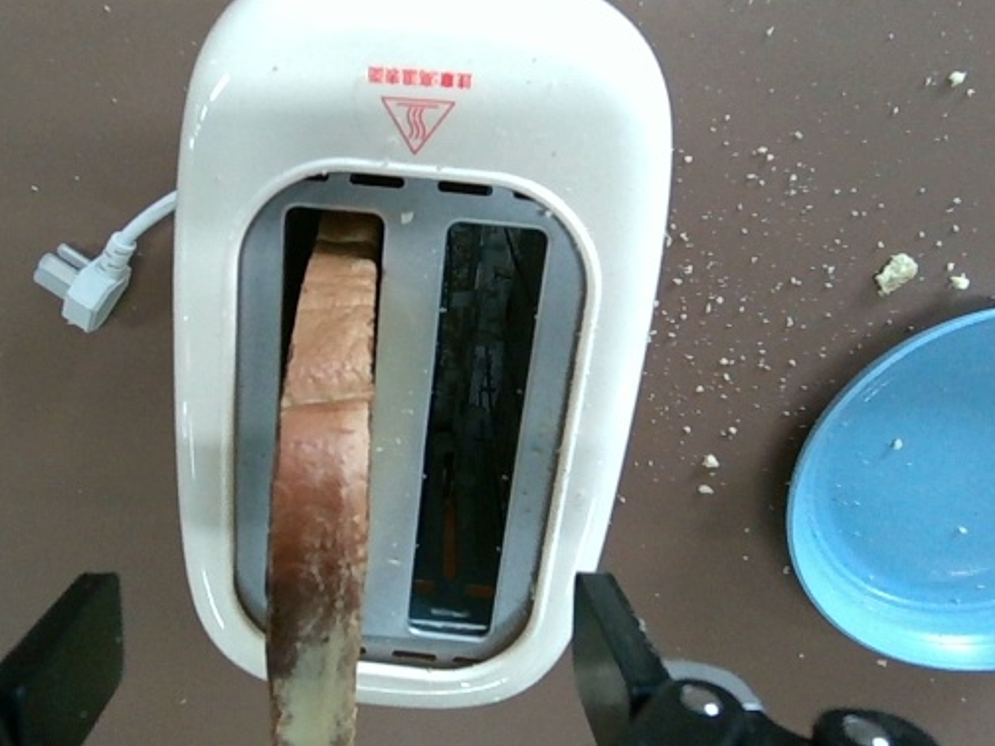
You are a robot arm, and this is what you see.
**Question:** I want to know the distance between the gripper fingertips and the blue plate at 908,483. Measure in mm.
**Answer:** 337 millimeters

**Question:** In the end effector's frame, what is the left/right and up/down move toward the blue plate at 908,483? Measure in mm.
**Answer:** right 261 millimeters; down 47 millimeters

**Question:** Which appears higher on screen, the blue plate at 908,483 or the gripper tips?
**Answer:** the blue plate at 908,483

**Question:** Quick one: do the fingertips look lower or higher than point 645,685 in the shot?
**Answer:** higher

